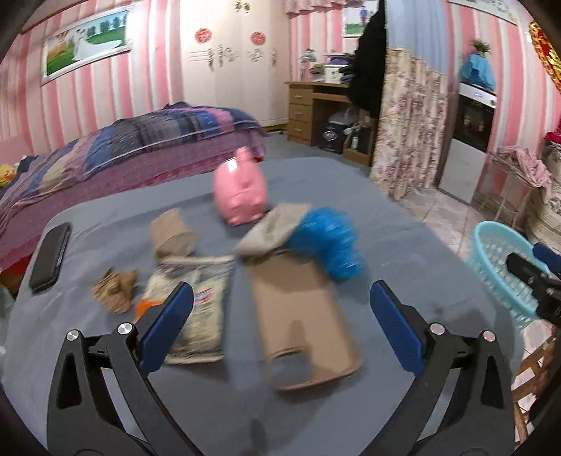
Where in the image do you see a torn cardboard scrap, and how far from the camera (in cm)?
(172, 235), 22.1 cm

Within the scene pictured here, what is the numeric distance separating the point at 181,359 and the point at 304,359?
104 millimetres

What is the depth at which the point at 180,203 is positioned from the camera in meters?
0.323

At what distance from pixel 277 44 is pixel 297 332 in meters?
3.313

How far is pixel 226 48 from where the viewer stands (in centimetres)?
190.7

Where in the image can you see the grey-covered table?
(217, 403)

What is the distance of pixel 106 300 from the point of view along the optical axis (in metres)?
0.155

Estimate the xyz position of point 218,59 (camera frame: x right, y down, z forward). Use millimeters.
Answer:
(-722, -1928, 1940)

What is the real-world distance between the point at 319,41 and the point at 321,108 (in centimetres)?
111.0

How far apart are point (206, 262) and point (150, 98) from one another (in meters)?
3.015

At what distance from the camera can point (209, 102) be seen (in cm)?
217.7

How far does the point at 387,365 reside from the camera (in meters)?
0.140

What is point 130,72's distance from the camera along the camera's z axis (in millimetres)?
1741

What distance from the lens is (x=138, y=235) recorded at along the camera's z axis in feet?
0.884

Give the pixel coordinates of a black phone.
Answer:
(51, 258)

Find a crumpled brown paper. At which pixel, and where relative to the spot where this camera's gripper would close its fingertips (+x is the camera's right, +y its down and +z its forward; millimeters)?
(116, 289), offset (-163, 31, 31)

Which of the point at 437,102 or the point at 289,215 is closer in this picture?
the point at 289,215

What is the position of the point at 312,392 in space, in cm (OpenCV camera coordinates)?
(2.5, 13.1, 12.9)

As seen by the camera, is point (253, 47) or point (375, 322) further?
point (253, 47)

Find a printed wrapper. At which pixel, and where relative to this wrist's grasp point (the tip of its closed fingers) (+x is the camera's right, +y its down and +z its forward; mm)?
(200, 291), offset (-80, 34, 70)

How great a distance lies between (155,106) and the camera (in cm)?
223.3

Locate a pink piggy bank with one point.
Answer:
(240, 196)
